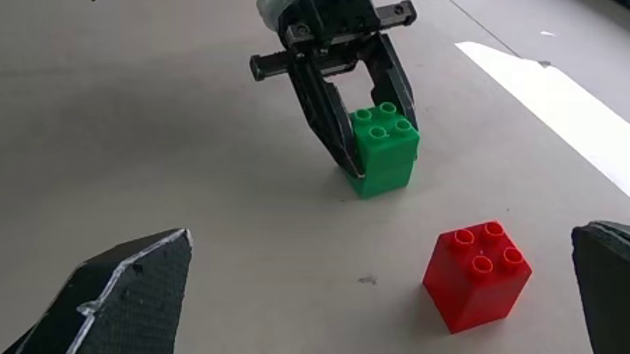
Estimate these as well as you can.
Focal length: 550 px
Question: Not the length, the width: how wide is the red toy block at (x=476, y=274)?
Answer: 0.043 m

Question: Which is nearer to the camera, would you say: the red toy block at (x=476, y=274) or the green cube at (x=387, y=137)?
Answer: The red toy block

